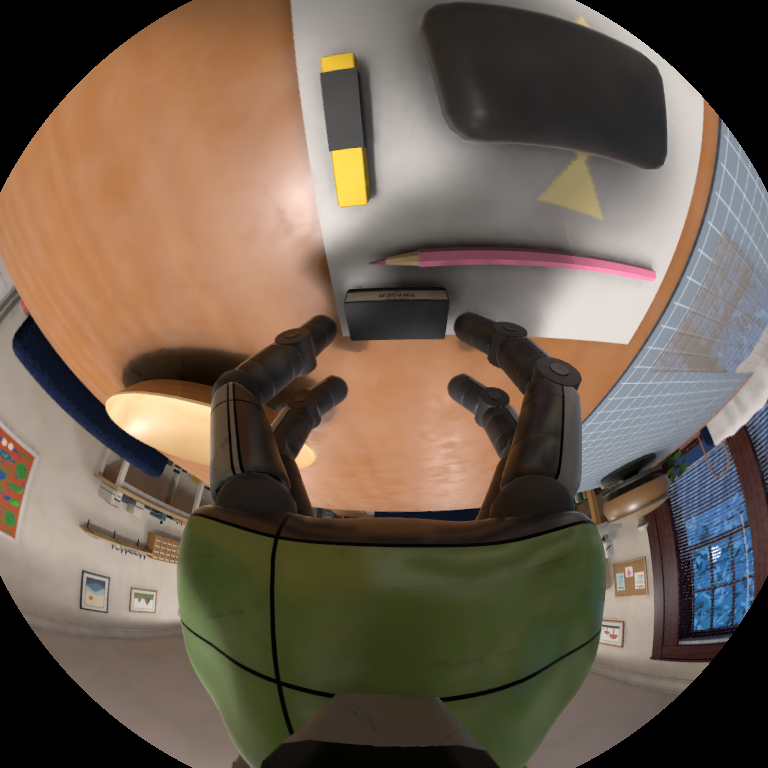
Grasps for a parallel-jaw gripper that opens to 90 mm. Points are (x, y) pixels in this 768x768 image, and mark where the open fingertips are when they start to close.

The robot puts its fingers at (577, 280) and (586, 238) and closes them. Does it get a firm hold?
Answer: Yes

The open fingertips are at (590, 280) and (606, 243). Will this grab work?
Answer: Yes

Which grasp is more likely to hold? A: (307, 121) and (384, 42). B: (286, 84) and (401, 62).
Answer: B

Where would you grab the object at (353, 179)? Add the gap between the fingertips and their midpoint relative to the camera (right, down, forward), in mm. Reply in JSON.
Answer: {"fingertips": [[290, 117], [406, 98]], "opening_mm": 44, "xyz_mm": [-14, -102, 54]}

